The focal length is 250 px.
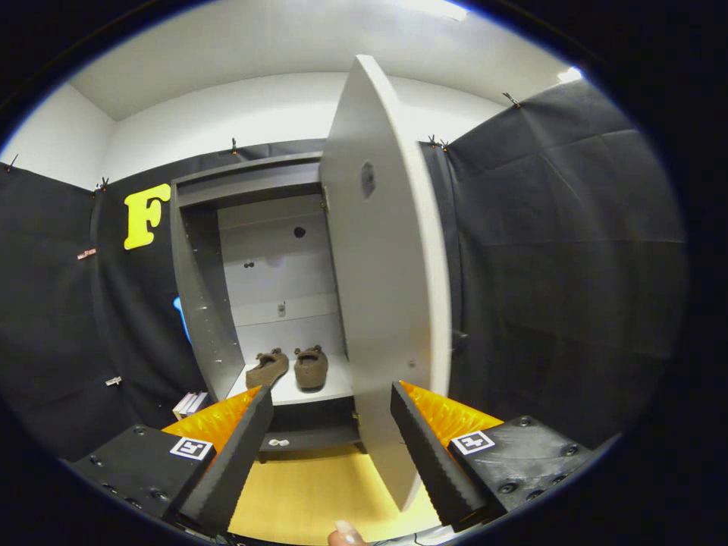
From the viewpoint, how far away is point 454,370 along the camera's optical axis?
117.4 centimetres

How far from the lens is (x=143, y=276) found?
2.312ft

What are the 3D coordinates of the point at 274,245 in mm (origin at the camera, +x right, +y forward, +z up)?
(-276, 738, 102)

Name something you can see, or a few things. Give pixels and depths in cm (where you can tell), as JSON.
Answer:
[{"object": "cabinet shelf", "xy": [325, 390], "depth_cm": 52.4}, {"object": "open door", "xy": [386, 288]}]

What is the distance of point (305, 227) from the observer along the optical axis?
76.1cm

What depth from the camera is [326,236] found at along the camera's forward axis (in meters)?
0.778

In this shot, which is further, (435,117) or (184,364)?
(435,117)

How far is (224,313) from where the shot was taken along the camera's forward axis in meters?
0.642

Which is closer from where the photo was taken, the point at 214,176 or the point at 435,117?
the point at 214,176

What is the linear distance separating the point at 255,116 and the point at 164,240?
762 millimetres

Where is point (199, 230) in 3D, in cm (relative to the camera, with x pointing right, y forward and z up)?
(-42.1, 53.7, 13.5)

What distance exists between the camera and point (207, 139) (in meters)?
0.789

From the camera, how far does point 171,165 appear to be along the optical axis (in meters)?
0.723

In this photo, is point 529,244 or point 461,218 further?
point 461,218

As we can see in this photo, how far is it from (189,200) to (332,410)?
771 millimetres

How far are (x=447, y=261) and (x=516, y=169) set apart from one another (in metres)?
0.581

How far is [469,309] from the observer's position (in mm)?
1113

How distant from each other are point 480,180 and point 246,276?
3.451 ft
